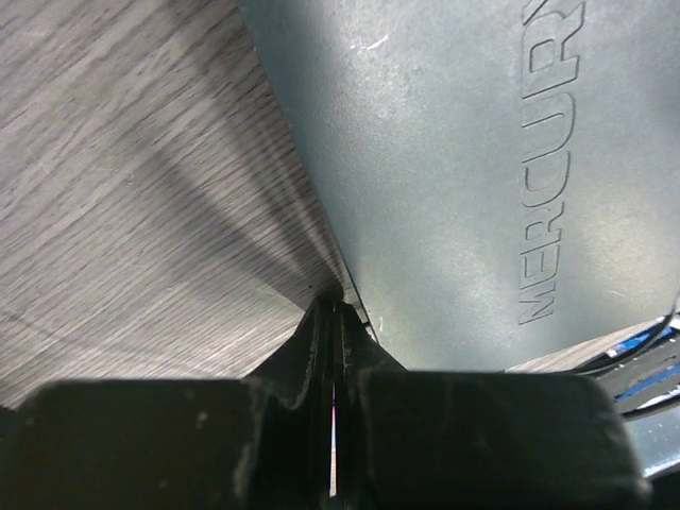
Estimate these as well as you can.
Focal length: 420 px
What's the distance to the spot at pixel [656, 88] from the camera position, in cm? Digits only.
8.4
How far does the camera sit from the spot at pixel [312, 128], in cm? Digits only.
8.1
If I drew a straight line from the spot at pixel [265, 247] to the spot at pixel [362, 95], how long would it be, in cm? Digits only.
6.1
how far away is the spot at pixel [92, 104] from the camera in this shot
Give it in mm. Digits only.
86
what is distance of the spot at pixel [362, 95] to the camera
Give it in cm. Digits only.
7.7
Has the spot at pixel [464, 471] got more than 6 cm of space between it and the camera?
no
